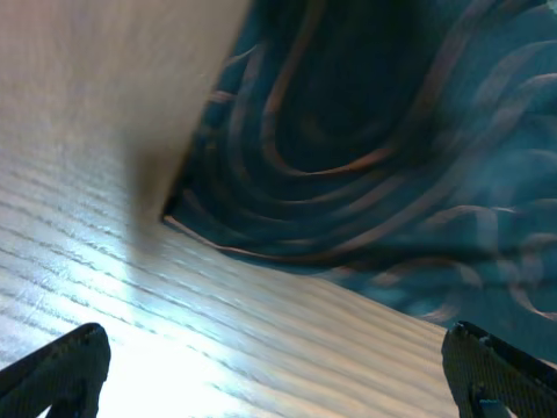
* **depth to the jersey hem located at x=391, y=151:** 16.5 centimeters
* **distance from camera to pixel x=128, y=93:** 14.2 centimeters
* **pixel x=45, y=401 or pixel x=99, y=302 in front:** pixel x=45, y=401
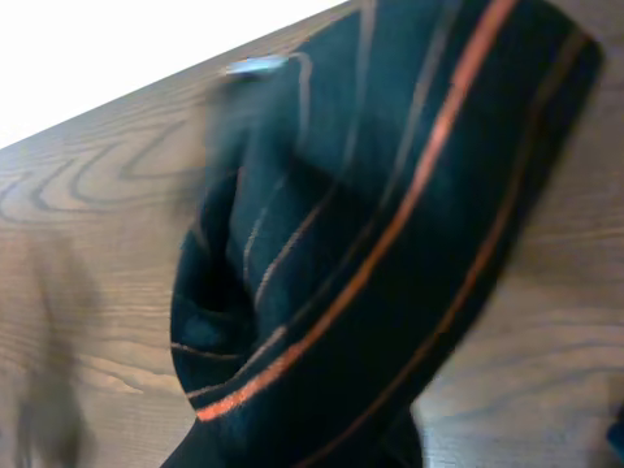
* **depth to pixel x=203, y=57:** 45.3 centimeters
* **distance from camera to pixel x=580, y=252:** 26.5 centimeters
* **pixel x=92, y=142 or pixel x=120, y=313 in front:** pixel x=120, y=313
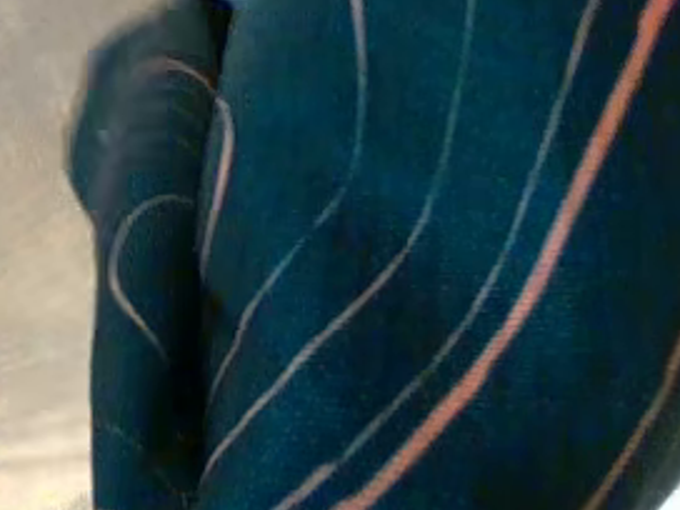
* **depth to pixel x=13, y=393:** 31.4 centimeters
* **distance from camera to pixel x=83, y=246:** 28.2 centimeters
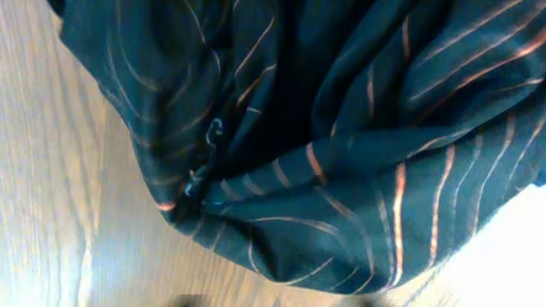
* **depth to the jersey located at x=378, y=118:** 14.0 centimeters
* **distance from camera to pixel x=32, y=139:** 36.8 centimeters
